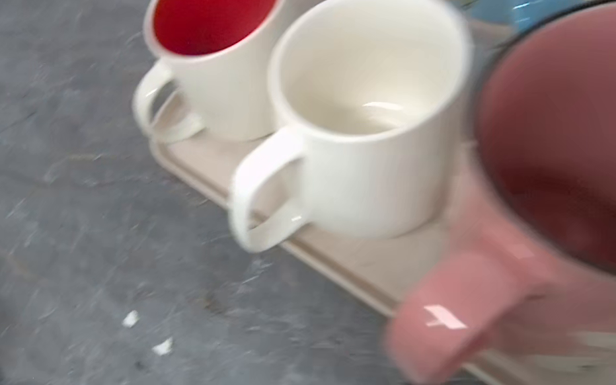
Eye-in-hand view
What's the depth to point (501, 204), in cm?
13.7 cm

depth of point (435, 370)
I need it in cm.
13.9 cm

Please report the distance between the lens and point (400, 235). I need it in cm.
26.2 cm

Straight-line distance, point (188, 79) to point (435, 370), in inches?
7.1 in

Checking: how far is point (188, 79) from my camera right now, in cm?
24.4 cm

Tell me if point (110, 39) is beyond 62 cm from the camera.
no

